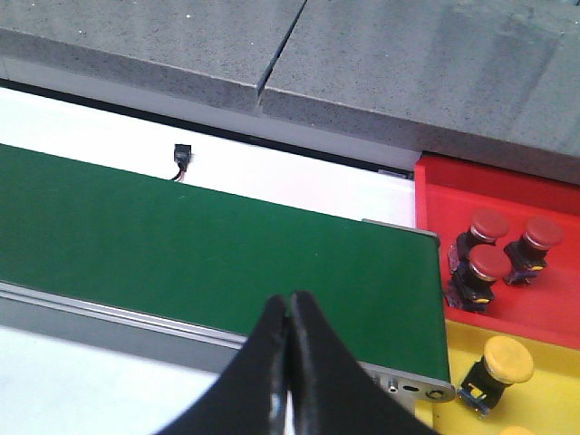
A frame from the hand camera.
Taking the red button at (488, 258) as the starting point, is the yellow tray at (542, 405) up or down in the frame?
Down.
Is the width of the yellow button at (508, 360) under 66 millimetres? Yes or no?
Yes.
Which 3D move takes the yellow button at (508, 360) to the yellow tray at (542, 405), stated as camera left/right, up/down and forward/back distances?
59 millimetres right, then 60 millimetres down, then 58 millimetres forward.
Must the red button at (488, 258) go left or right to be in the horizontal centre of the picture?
Left.
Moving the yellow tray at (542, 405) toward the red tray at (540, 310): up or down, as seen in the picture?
Up.
